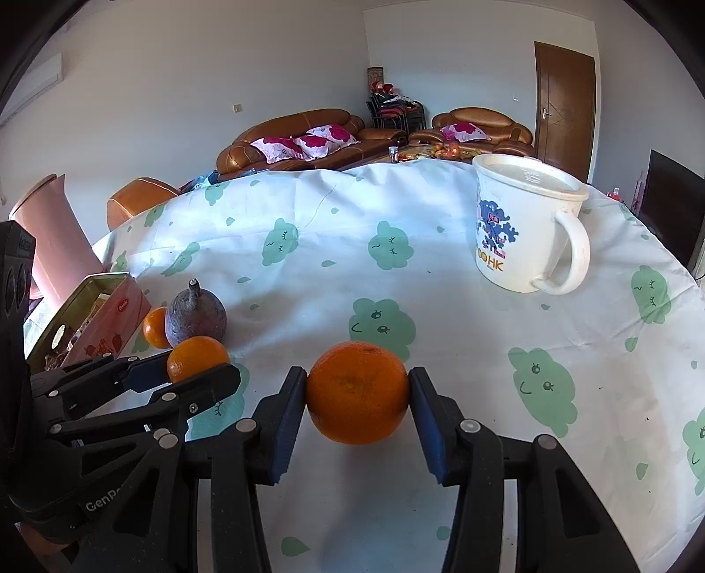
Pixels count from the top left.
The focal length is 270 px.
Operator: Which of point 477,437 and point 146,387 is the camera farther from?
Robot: point 146,387
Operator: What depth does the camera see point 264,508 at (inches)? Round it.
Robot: 4
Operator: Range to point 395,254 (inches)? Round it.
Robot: 10
